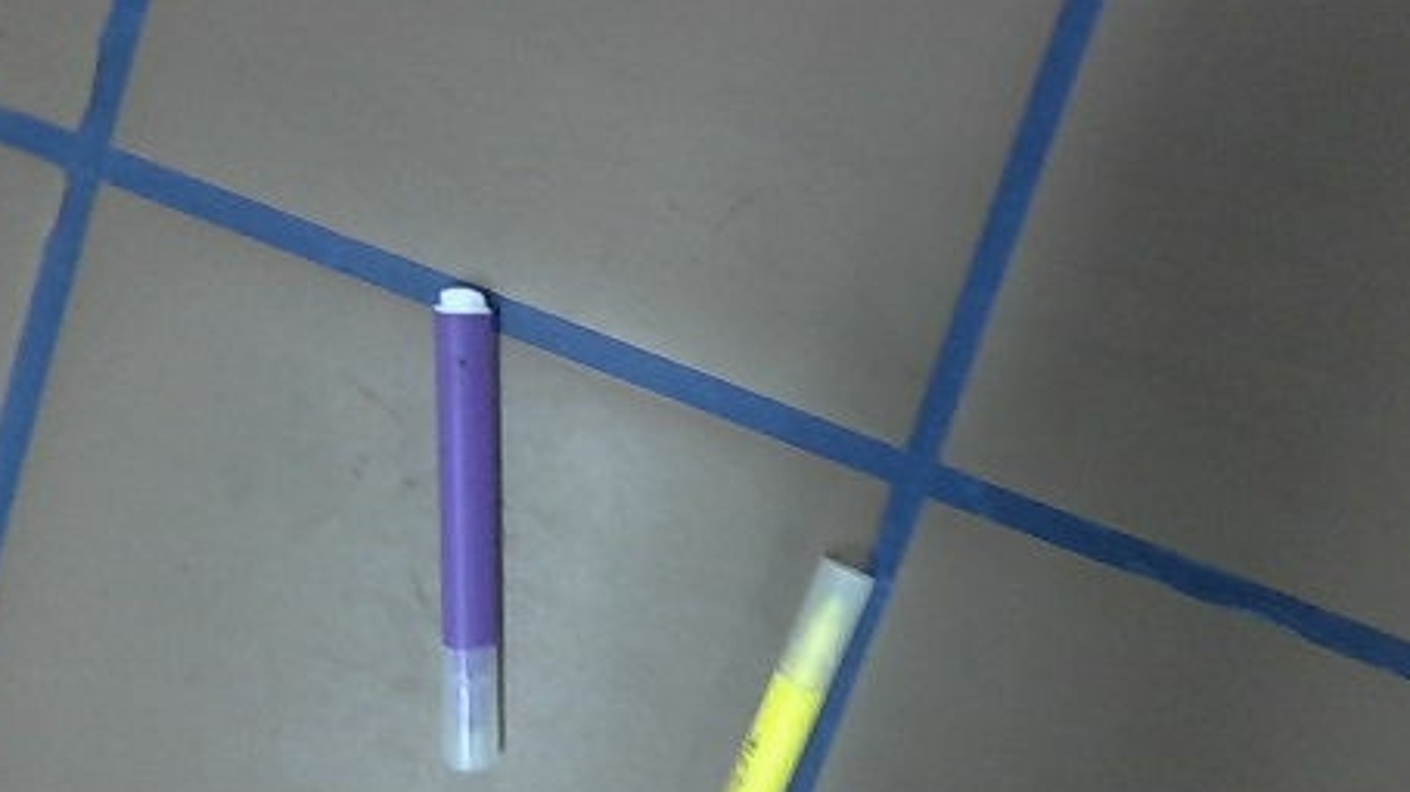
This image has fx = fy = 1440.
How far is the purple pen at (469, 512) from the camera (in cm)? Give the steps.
Physical size ≈ 13.8 cm
Edge pixels: (465, 287), (474, 771)
Size in pixels = √((474 − 465)² + (771 − 287)²) = 484 px
Depth = focal length × physical size / size in pixels = 1440 × 13.8 / 484 = 41.1 cm
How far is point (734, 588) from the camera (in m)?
0.41
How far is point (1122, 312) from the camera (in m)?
0.40
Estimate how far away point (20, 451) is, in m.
0.41
